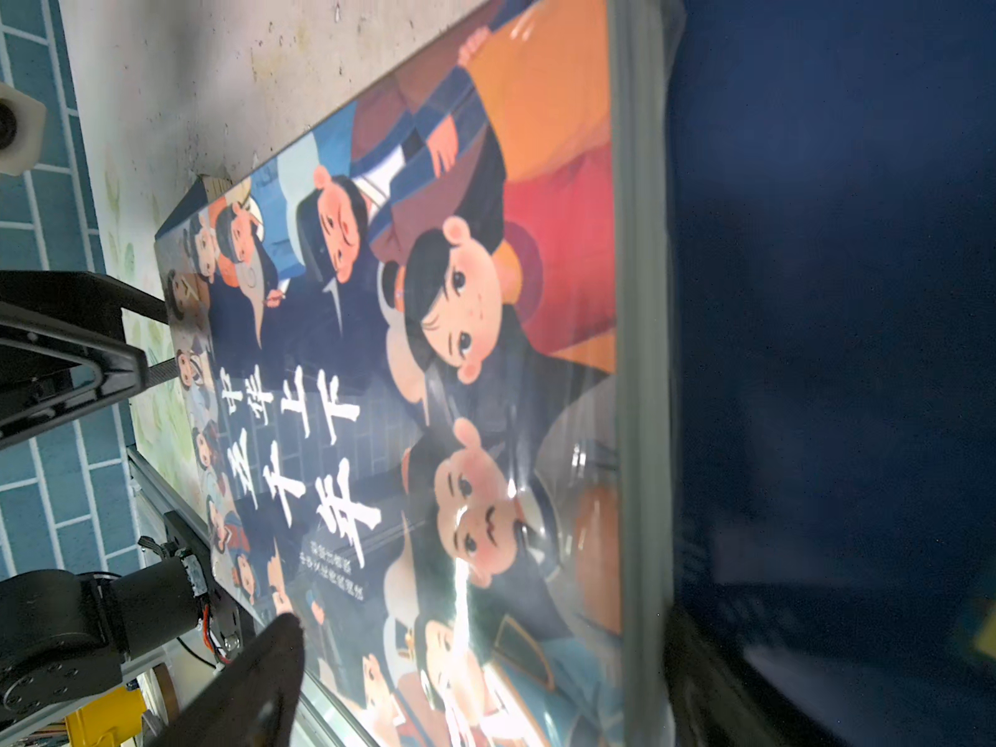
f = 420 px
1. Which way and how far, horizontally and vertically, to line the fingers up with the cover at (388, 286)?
0.020 m to the left, 0.061 m up.
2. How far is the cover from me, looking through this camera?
Roughly 0.107 m.
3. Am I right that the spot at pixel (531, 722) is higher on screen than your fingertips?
No.
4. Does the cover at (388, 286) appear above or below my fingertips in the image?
Above.
